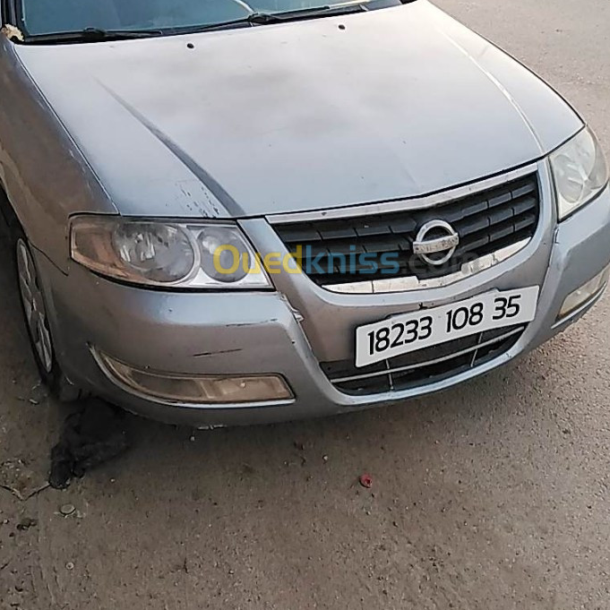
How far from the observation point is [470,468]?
126 inches

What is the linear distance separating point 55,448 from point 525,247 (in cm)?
159

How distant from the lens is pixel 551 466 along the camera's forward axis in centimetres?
320

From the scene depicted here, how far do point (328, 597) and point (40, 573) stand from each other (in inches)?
30.8

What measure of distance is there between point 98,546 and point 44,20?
1.86 metres

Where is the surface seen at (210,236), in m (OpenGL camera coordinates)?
(-0.25, 0.18, -2.81)

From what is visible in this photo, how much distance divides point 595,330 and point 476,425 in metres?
0.77

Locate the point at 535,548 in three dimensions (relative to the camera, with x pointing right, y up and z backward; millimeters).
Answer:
(634, -670, -2893)

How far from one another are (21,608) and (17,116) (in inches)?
60.3

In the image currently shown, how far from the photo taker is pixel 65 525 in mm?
3058

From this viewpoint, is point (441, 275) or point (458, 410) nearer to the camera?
point (441, 275)

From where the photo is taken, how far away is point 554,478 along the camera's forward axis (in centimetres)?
315

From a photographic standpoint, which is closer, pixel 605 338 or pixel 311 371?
pixel 311 371

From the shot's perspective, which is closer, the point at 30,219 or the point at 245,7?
the point at 30,219

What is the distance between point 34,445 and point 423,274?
1.41 m

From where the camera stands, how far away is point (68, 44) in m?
3.61

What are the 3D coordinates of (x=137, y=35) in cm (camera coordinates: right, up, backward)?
(-59, 96, -371)

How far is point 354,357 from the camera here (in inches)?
112

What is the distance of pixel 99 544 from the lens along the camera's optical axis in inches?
117

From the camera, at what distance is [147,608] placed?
2764mm

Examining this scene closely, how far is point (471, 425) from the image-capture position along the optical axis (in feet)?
11.1
